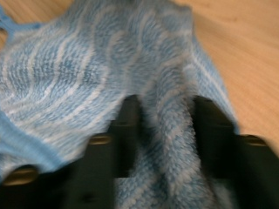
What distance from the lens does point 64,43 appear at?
0.141 metres

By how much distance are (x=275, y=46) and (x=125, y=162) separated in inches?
6.70

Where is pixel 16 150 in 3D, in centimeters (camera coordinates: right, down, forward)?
(-6.2, 2.4, 9.9)

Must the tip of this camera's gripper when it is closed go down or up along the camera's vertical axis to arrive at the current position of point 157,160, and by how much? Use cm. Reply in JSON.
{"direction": "down", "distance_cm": 2.1}

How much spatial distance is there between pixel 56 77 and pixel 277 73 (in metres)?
0.168

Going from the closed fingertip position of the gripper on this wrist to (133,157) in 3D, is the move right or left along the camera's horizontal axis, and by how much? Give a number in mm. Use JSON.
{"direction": "left", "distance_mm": 18}

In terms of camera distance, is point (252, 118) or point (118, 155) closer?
point (118, 155)

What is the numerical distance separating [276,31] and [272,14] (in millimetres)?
27

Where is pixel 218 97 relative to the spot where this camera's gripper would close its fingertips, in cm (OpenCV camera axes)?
(3.4, -1.1, 0.4)

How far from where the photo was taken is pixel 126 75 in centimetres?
13.1

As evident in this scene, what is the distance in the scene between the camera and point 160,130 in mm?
93

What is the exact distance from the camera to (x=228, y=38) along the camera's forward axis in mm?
168

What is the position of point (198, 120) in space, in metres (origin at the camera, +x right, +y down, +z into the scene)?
(0.027, 0.007, 0.086)

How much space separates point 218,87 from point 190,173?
6.9 centimetres

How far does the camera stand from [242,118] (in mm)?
127

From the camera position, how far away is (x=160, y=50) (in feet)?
0.416

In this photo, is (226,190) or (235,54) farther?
(235,54)

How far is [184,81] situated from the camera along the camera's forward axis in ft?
0.340

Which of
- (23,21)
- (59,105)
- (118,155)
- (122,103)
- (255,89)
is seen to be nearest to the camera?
(118,155)

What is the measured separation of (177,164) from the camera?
0.267ft

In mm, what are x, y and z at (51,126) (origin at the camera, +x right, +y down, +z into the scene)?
(-49, 12, 107)

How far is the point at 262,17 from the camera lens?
0.183 metres

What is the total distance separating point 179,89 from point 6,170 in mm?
95

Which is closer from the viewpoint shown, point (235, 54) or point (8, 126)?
point (8, 126)

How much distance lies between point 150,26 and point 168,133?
0.304 ft

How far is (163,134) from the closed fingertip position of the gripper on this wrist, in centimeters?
2.3

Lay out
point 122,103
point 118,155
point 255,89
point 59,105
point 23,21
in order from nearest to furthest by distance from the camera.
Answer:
point 118,155
point 122,103
point 59,105
point 255,89
point 23,21
